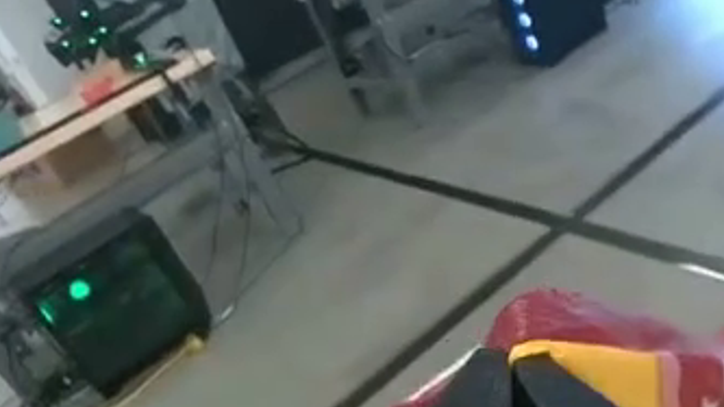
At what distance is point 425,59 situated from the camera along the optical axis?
4.843 m

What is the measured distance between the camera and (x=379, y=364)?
2.221 m

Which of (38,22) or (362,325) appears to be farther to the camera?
(38,22)

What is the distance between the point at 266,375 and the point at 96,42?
64.64 inches

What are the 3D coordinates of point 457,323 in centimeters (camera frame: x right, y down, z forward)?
(30.8, 38.3, 222.0)

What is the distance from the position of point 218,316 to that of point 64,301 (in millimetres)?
578

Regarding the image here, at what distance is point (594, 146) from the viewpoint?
9.262 feet

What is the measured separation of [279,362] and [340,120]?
7.591ft

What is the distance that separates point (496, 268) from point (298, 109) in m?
2.971

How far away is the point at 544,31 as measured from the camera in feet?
12.367

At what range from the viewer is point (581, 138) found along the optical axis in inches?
116.39

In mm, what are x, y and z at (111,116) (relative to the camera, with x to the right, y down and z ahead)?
(-933, -323, 2827)

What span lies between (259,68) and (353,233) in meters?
2.574

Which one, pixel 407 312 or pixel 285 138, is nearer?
pixel 407 312

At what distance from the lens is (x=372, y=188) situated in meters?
3.438

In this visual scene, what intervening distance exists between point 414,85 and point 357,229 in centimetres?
107.4

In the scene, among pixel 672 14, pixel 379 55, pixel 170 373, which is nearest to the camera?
pixel 170 373

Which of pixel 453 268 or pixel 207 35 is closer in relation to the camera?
pixel 453 268

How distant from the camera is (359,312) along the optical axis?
2.534m

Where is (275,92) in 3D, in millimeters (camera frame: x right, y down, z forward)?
(-634, -828, 5510)

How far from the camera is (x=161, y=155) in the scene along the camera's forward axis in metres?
3.144

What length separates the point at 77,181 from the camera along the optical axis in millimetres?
3370

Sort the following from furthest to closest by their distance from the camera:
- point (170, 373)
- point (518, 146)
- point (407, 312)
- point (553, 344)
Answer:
1. point (518, 146)
2. point (170, 373)
3. point (407, 312)
4. point (553, 344)
